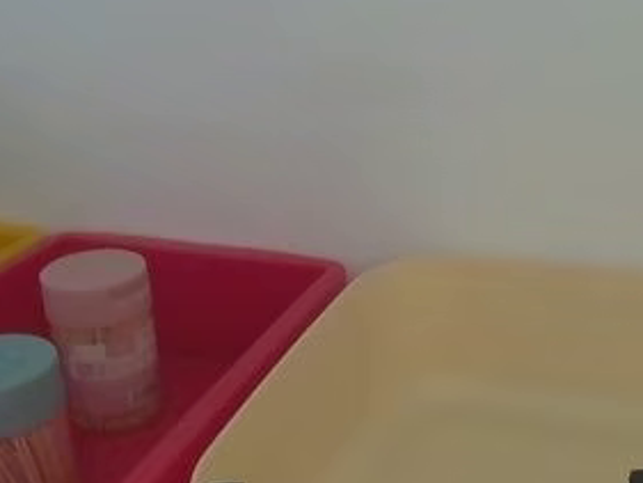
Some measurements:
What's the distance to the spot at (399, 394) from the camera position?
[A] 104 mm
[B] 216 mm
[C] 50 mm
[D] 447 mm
D

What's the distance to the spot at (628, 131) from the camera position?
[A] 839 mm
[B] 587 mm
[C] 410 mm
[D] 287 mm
C

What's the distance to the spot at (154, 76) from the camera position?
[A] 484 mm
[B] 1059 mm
A

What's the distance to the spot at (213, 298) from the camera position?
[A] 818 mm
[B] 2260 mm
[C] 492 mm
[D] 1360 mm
C

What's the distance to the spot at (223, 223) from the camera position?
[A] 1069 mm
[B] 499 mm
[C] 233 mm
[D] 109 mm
B

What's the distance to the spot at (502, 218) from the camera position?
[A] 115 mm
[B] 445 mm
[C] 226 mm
B

